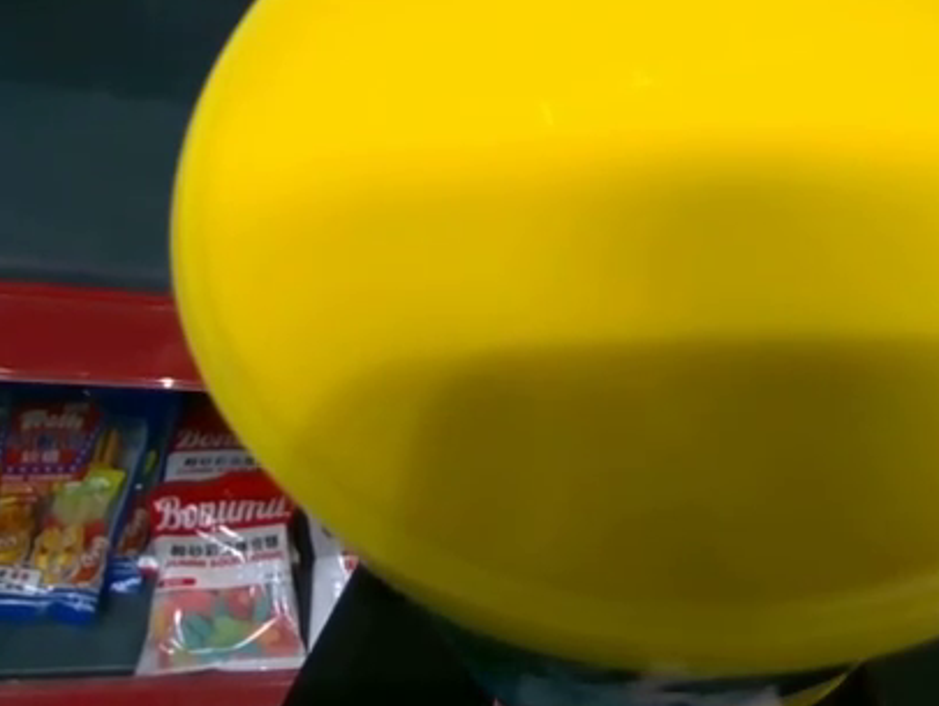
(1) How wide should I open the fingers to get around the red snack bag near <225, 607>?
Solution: 106mm.
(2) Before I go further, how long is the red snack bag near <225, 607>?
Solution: 161mm.
